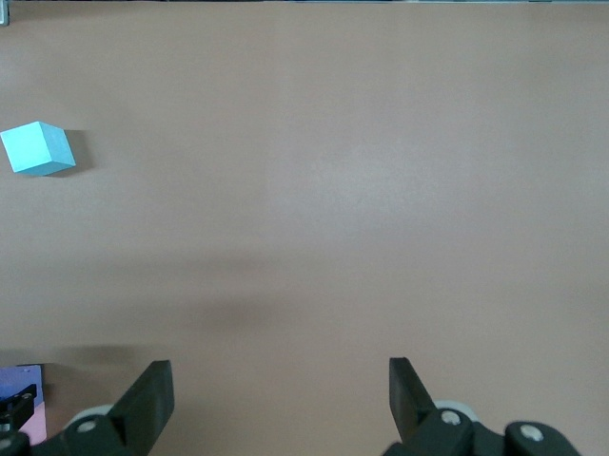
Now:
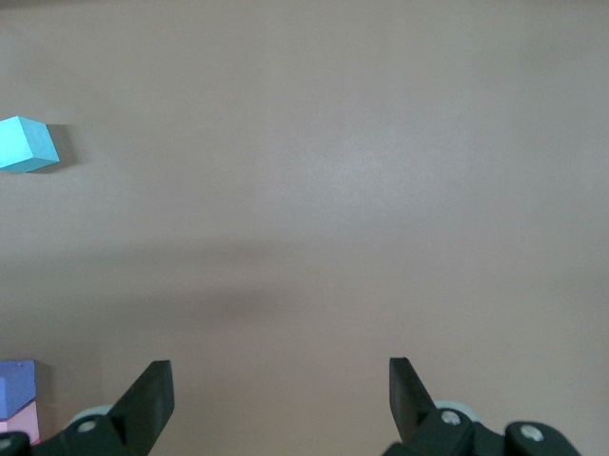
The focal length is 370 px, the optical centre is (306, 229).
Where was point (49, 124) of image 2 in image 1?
[66, 130]
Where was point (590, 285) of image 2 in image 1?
[592, 293]
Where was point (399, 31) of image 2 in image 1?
[406, 45]
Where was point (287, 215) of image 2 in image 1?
[296, 220]
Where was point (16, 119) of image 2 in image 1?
[37, 124]
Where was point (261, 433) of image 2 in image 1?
[266, 437]
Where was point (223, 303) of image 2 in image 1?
[231, 306]
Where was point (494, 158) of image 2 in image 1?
[498, 168]
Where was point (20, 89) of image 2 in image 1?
[40, 96]
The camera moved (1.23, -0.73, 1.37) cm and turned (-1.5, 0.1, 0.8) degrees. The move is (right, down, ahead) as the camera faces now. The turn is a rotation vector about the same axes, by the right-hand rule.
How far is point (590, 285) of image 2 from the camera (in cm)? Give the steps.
Same point in image 1: (592, 293)
Lens distortion: small
Corrected for the turn = (592, 293) rotated by (1.5, -0.1, -0.8) degrees = (591, 279)
Parallax in y = 279 - 285 = -6 px, too small to triangulate
Depth ≈ 60.5 cm
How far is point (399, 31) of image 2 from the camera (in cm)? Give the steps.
Same point in image 1: (406, 45)
Lens distortion: small
Corrected for the turn = (406, 45) rotated by (1.5, -0.1, -0.8) degrees = (404, 31)
Parallax in x = 404 - 399 = 5 px, too small to triangulate
Depth ≈ 57.0 cm
